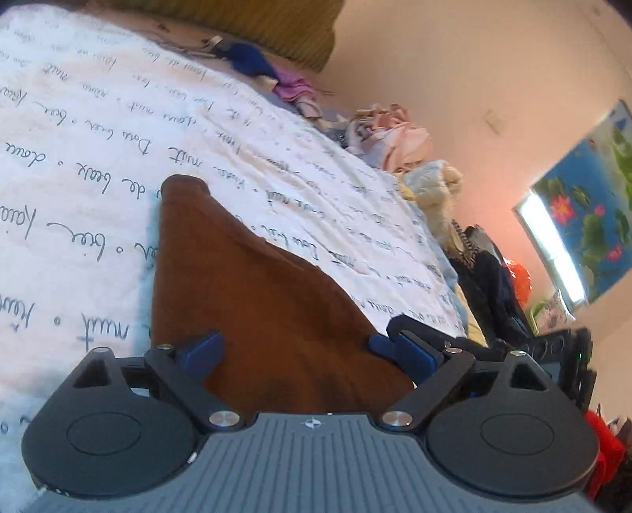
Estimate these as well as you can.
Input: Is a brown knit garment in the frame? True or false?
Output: True.
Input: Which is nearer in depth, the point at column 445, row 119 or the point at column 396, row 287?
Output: The point at column 396, row 287.
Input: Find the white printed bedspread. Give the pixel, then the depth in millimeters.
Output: column 79, row 130, 197 mm
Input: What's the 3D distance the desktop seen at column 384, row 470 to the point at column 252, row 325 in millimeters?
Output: Not in view.
